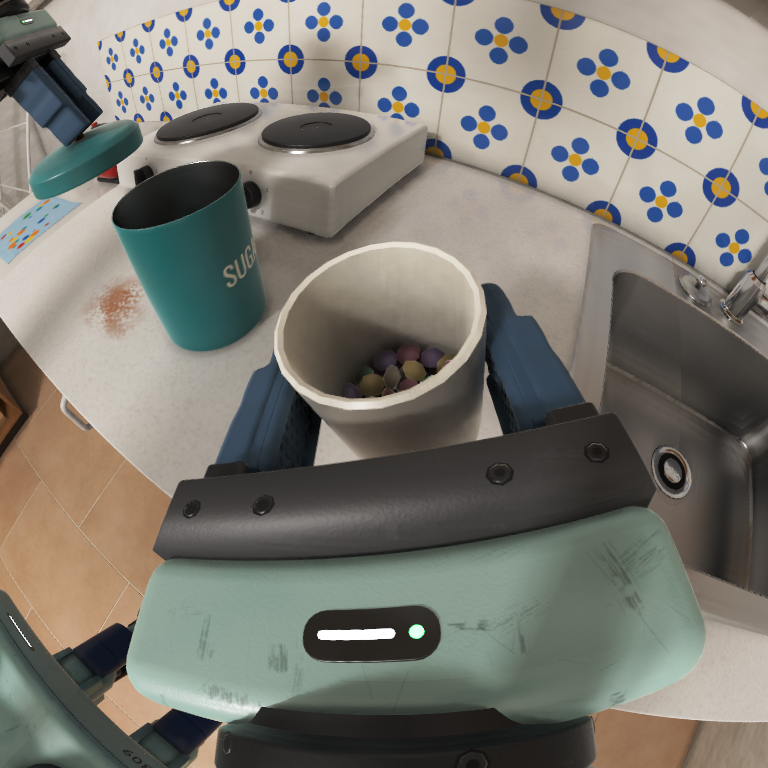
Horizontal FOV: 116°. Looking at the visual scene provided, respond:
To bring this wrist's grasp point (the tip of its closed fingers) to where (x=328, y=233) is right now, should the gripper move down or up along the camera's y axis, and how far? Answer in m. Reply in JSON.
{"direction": "up", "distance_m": 0.144}

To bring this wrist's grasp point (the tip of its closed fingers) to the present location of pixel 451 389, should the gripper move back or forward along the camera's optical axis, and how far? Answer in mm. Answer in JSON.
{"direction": "back", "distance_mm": 55}

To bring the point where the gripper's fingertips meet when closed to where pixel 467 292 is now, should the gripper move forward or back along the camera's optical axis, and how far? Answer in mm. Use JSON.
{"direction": "back", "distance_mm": 41}

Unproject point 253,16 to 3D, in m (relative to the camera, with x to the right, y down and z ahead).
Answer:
(-0.243, -0.685, 0.437)

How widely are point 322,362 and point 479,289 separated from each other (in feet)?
0.21

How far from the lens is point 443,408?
0.10 metres

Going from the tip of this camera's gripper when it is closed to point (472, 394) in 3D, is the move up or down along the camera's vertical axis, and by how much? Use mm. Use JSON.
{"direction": "down", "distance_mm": 24}

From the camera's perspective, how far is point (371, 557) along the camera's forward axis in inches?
2.16

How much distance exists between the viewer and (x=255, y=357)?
0.31 m

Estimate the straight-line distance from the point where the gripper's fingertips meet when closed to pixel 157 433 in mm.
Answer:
228

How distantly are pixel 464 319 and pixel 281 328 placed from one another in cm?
6.1

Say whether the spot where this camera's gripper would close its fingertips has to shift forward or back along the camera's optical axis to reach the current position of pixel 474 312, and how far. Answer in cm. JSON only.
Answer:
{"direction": "back", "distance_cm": 4.5}

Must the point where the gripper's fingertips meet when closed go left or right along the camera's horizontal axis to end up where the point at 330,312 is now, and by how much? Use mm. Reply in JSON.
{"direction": "left", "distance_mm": 24}

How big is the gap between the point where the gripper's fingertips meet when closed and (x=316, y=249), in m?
0.29

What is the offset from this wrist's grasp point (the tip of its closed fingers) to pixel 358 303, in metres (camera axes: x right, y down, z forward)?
(-0.014, -0.010, -0.011)

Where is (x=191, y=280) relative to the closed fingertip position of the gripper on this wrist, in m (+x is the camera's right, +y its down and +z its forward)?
(-0.145, -0.055, 0.094)

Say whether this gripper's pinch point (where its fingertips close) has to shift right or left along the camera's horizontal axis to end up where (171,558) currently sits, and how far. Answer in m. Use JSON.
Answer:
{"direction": "left", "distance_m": 0.047}

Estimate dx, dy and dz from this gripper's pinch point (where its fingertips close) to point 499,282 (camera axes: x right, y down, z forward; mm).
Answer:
(120, -88, 233)

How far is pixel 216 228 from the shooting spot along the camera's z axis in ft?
0.76

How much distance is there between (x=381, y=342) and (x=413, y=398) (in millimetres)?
76
